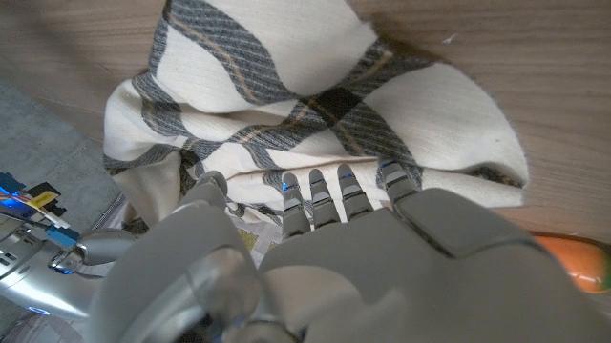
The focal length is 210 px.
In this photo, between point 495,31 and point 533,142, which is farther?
point 533,142

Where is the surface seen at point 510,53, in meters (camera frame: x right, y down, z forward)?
(0.108, -0.058, 0.109)

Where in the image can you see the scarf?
(315, 95)

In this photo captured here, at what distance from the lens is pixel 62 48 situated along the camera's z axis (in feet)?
0.964

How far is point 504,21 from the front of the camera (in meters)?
0.101

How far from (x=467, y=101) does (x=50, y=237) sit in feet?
1.284

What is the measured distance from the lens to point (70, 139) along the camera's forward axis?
720mm

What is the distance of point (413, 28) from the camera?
117 mm

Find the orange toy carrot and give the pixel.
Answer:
(573, 264)

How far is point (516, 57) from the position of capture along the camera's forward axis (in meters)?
0.109

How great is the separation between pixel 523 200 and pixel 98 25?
0.437m

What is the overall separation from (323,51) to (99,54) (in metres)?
0.307

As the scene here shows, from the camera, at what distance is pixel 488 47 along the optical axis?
11.0cm

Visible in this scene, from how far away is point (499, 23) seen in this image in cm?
10.2

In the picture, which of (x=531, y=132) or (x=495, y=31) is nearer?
(x=495, y=31)

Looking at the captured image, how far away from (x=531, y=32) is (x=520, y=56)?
0.036 feet

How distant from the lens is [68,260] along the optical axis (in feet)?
0.760

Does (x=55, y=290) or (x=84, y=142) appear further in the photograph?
(x=84, y=142)

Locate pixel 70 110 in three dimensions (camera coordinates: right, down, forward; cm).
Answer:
(-60.8, -16.0, 56.0)
